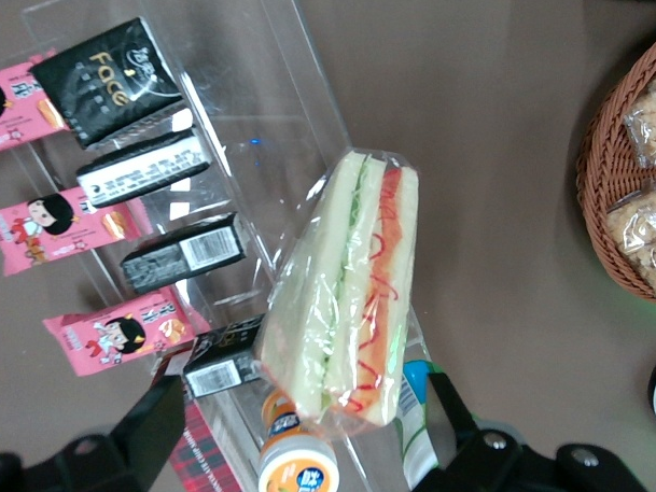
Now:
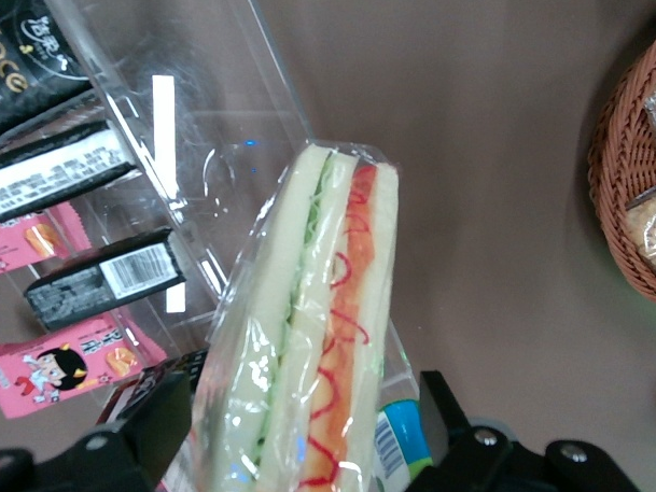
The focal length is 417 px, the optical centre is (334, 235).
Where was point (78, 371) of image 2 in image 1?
[137, 338]
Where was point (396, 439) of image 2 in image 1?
[411, 387]
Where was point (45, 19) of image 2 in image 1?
[145, 50]
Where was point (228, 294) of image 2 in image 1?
[282, 267]
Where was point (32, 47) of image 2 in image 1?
[134, 71]
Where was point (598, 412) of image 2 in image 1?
[583, 394]
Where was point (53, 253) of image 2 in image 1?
[122, 236]
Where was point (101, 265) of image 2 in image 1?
[181, 243]
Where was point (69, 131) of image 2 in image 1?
[162, 137]
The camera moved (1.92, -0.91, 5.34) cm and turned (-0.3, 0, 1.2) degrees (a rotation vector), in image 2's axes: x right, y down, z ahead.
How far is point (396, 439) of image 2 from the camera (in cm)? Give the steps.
Same point in image 1: (411, 387)
Lens distortion: small
Without the rotation = (411, 387) rotated by (0.3, 0, -1.2) degrees = (414, 383)
Disparity in y = 383 - 439 = -56 px
Pixels from centre = 383 - 235 = 148 px
Depth = (focal length * move down - pixels from centre * move ahead) / disparity = (417 * (-0.91) - 148 * 5.34) / (-56) = (-379.47 - 790.32) / (-56) = -1169.79 / (-56) = 20.9 cm
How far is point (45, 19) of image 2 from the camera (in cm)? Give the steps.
Same point in image 1: (145, 50)
Lens distortion: small
Without the rotation = (145, 50) rotated by (0.3, 0, -1.2) degrees = (141, 51)
Disparity in x = 141 - 45 = 96 px
Pixels from centre = 141 - 334 = -193 px
Depth = (focal length * move right - pixels from centre * move ahead) / disparity = (417 * 1.92 - (-193) * 5.34) / 96 = (800.64 - (-1030.62)) / 96 = 1831.26 / 96 = 19.1 cm
